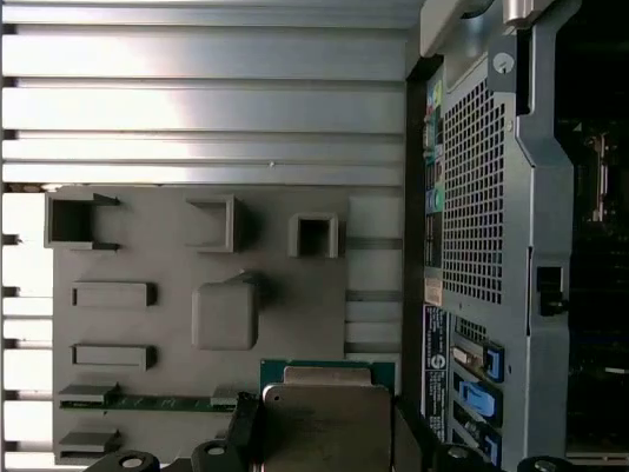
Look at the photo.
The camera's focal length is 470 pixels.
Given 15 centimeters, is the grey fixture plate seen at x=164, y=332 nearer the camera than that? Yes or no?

No.

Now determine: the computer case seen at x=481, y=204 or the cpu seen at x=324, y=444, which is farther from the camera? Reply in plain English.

As for the computer case seen at x=481, y=204 and the cpu seen at x=324, y=444, the farther away is the computer case.

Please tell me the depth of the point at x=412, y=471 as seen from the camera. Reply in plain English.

Relative to the camera, the point at x=412, y=471 sits at a depth of 12.3 centimeters.

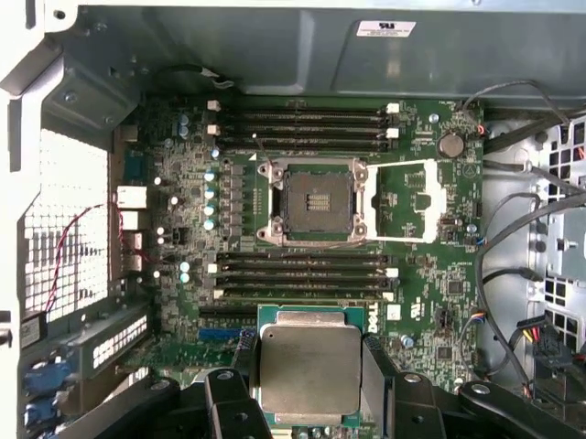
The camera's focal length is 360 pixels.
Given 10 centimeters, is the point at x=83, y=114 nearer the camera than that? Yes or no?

No.

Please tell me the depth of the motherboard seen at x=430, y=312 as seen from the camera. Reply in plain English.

Relative to the camera, the motherboard seen at x=430, y=312 sits at a depth of 31.8 centimeters.

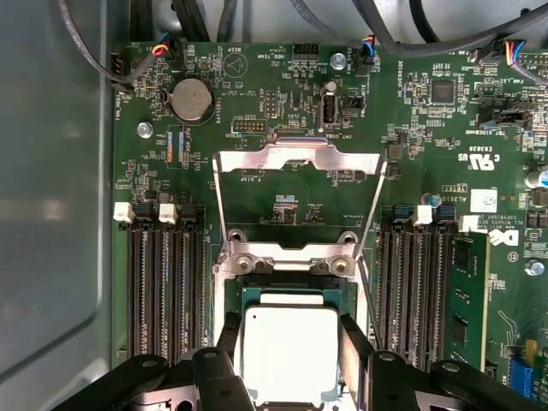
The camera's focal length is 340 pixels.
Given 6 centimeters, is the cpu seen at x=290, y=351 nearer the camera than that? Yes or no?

No.

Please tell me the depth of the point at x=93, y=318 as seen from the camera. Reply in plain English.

Relative to the camera, the point at x=93, y=318 sits at a depth of 15.8 centimeters.

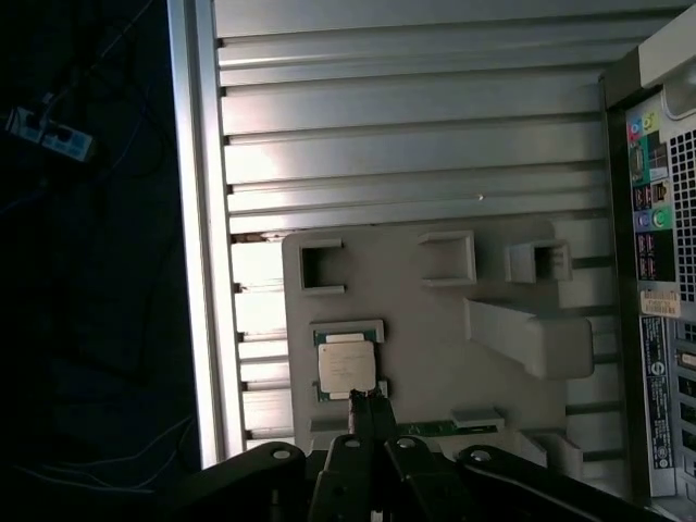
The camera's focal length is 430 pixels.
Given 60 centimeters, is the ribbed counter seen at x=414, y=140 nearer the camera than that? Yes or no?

Yes.

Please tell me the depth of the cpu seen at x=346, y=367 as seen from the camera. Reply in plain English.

Relative to the camera, the cpu seen at x=346, y=367 sits at a depth of 32.5 centimeters.

